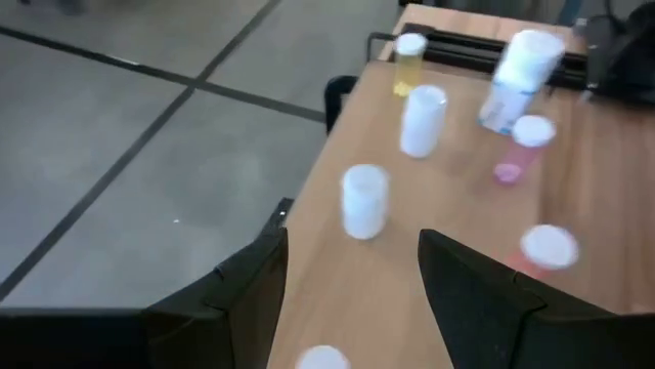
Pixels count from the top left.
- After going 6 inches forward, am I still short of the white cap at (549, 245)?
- No.
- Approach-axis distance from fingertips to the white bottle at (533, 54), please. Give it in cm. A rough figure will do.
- 18 centimeters.
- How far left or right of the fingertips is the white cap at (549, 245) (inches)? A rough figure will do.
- Right: 5 inches.
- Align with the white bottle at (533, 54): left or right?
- Right.
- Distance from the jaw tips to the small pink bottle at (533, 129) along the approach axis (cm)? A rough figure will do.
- 15 centimeters.
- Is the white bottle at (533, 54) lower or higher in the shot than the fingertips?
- Higher.
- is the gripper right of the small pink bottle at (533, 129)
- No.
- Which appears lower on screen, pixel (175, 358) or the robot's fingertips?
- Pixel (175, 358).
